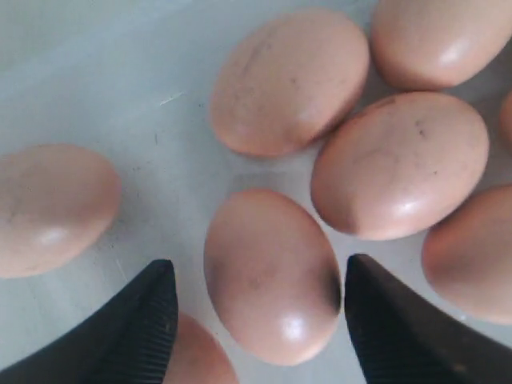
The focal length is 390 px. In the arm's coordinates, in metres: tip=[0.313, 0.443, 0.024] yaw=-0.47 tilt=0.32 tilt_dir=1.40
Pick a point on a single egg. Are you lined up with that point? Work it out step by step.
Single egg: at (272, 276)
Where the gripper would land: (259, 286)
Offset right in the image ≈ 0.003 m
Offset up in the image ≈ 0.007 m
Image right, in the arm's axes = (cos(yaw), sin(yaw)) = (cos(-0.47), sin(-0.47)) = (0.892, -0.453)
Image up, in the arm's axes = (-sin(yaw), cos(yaw)) = (0.453, 0.892)
Move = offset right · image right + offset up · image up = 0.003 · (0.892, -0.453) + 0.007 · (0.453, 0.892) = (0.006, 0.005) m
New position = tip + move = (0.313, 0.443) + (0.006, 0.005) = (0.319, 0.448) m
Length of the move = √(0.006² + 0.005²) = 0.008 m
Lined up (within 0.02 m)? 0.008 < 0.02, so yes
